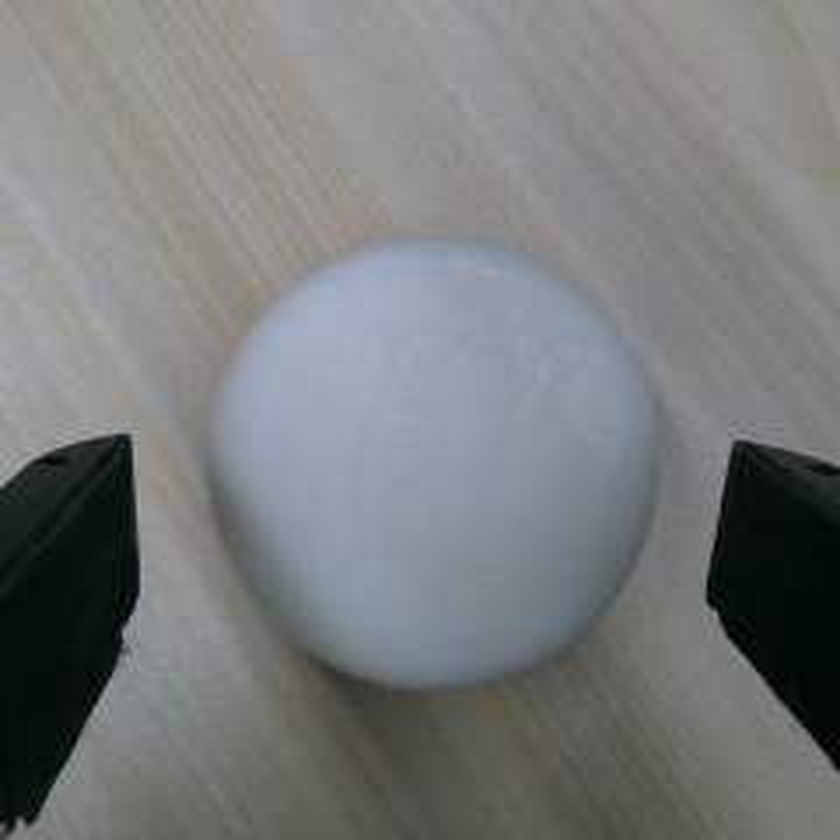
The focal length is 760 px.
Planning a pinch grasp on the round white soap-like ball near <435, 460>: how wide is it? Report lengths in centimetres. 6 cm
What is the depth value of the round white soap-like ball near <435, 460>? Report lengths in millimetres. 104 mm
